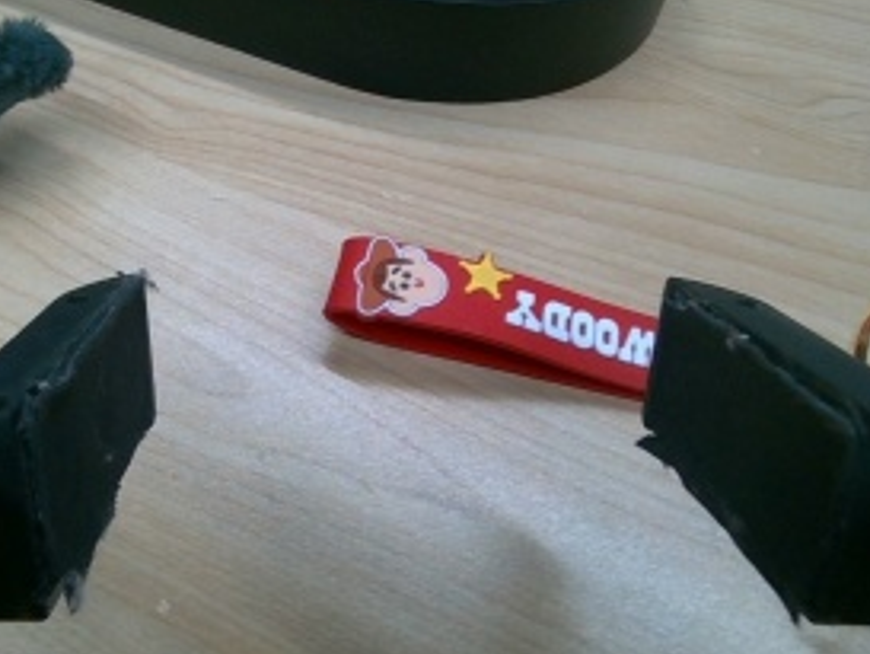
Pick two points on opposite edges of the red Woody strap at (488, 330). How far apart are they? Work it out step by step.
True size ≈ 2.0 cm
Edge pixels: (481, 365), (502, 269)
Size in pixels = √((502 − 481)² + (365 − 269)²) = 98 px
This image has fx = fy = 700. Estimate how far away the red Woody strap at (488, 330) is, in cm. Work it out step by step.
Distance from the camera = focal length × true size / size in pixels = 700 × 2.0 / 98 = 14.3 cm
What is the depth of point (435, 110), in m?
0.188
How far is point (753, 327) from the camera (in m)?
0.079
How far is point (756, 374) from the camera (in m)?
0.075
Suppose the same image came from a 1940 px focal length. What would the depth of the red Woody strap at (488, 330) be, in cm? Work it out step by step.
Distance from the camera = focal length × true size / size in pixels = 1940 × 2.0 / 98 = 39.6 cm
